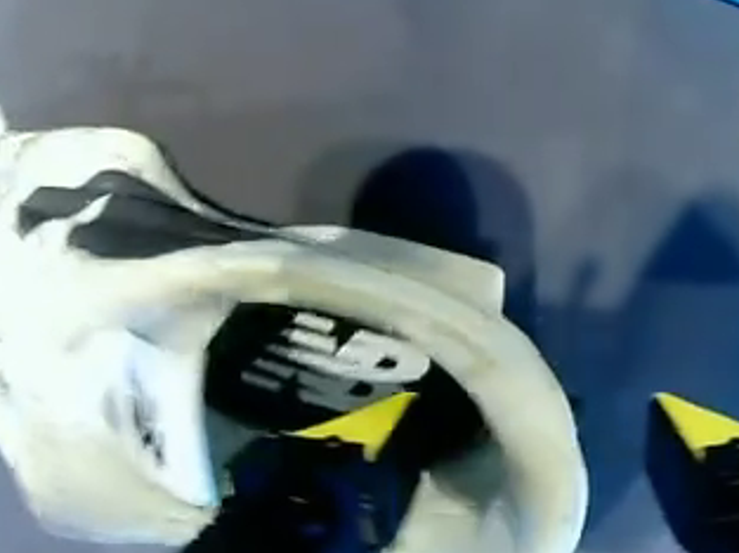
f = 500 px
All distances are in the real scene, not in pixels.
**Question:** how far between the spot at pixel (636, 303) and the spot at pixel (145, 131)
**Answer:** distance from the spot at pixel (636, 303) to the spot at pixel (145, 131) is roughly 22 centimeters

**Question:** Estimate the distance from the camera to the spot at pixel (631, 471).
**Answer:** The distance from the camera to the spot at pixel (631, 471) comes out to 20 centimeters.

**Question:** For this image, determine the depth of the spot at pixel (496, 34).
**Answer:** The photo places the spot at pixel (496, 34) at a depth of 18 centimeters.

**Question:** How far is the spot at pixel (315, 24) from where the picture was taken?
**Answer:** The distance from the camera to the spot at pixel (315, 24) comes out to 18 centimeters.

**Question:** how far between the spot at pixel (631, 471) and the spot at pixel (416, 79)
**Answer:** The spot at pixel (416, 79) lies at a distance from the spot at pixel (631, 471) of about 20 centimeters.

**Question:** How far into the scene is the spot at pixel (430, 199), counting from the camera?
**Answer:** From the viewpoint of this photo, the spot at pixel (430, 199) is 19 centimeters away.

